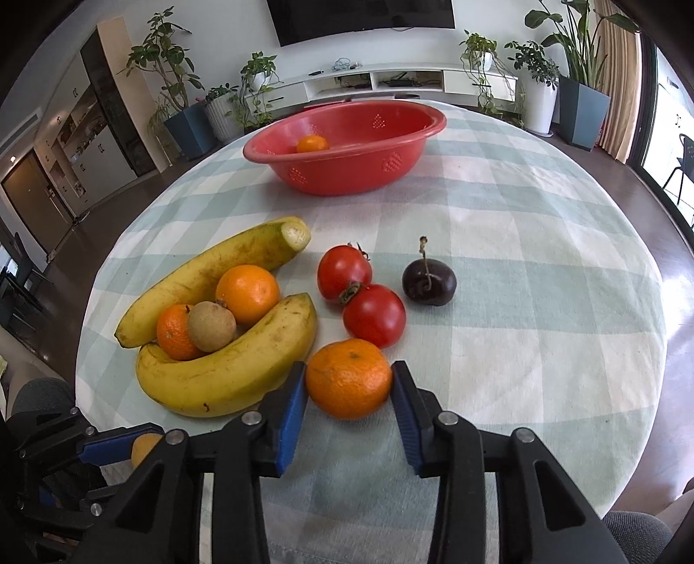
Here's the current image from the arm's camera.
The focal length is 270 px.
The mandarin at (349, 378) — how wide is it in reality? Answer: To grasp the mandarin at (349, 378), the gripper must open about 0.03 m.
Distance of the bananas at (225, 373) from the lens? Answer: The bananas at (225, 373) appears at a camera distance of 0.11 m.
